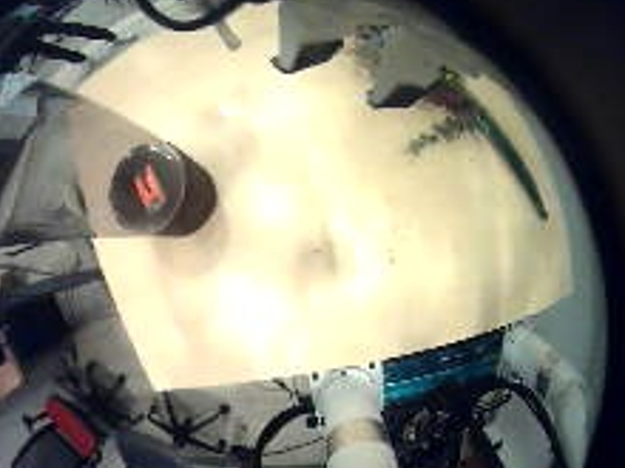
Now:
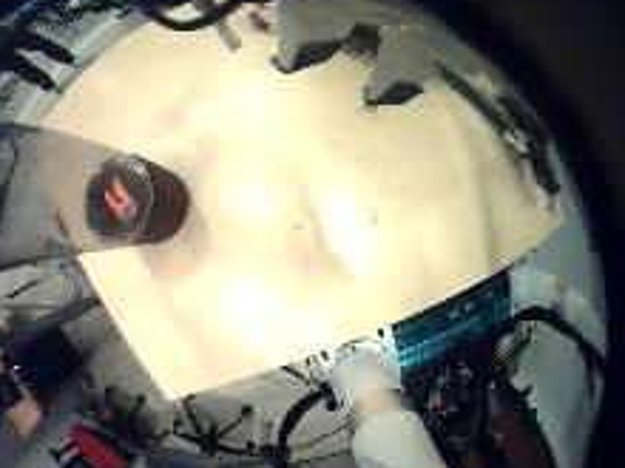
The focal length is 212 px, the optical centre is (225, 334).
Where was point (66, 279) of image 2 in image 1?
[70, 249]
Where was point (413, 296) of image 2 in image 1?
[413, 337]
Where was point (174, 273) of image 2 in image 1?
[186, 270]
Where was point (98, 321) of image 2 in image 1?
[93, 296]
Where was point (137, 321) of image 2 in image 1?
[139, 309]
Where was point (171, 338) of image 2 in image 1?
[170, 333]
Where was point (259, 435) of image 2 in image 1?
[232, 435]
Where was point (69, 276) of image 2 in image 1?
[73, 247]
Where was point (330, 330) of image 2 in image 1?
[327, 354]
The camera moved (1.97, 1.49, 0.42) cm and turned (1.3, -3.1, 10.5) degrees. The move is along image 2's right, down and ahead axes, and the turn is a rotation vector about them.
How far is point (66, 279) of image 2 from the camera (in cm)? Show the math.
In image 1: (70, 249)
Lens distortion: too large to triangulate
Estimated depth ≈ 146.4 cm
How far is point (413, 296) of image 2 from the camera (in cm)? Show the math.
In image 1: (413, 337)
Lens distortion: too large to triangulate
Estimated depth ≈ 24.0 cm
